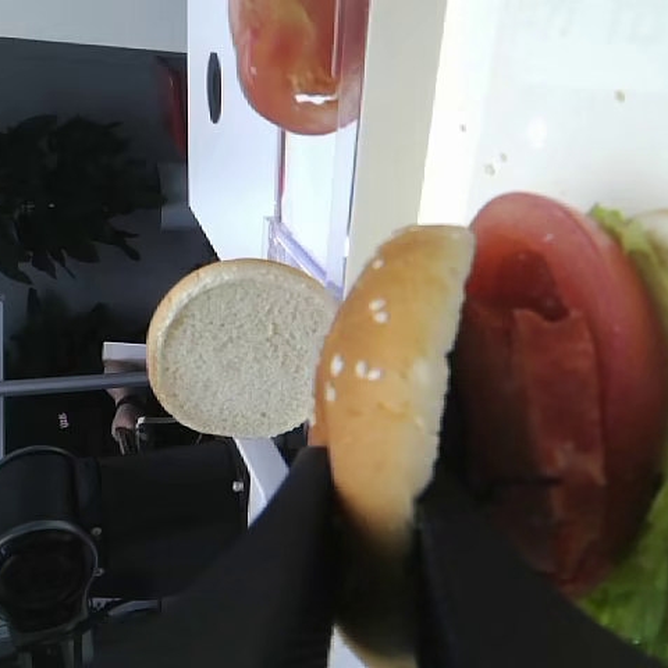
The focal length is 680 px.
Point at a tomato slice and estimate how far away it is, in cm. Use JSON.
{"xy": [299, 48], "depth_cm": 24.9}
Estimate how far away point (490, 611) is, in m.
0.071
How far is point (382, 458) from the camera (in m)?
0.100
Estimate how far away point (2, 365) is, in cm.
110.6
